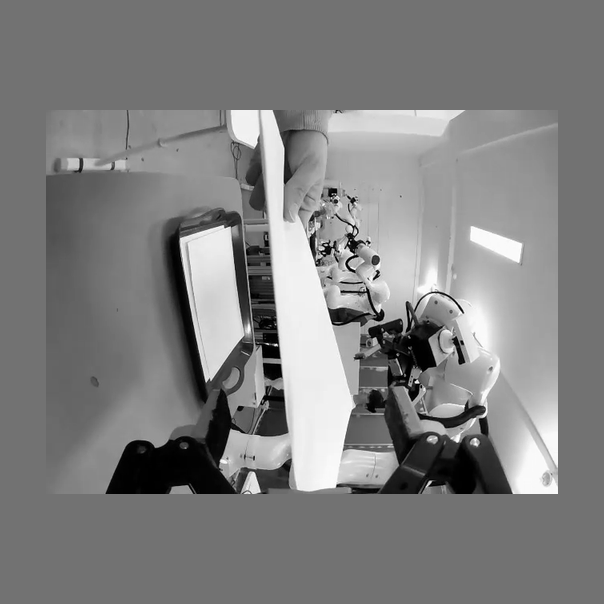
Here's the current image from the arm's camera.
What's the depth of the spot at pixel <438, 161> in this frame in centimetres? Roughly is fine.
376
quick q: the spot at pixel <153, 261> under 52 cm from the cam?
Yes.
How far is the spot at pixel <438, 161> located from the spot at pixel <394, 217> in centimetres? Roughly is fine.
133
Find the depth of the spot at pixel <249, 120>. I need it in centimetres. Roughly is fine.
78
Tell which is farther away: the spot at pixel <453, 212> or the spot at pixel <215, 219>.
spot at pixel <453, 212>
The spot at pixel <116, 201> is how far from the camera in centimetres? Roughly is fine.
30
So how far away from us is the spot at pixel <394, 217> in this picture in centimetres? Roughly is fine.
480
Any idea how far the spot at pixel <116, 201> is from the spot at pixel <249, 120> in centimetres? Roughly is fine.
67
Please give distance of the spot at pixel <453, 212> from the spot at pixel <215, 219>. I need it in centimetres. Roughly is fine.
379
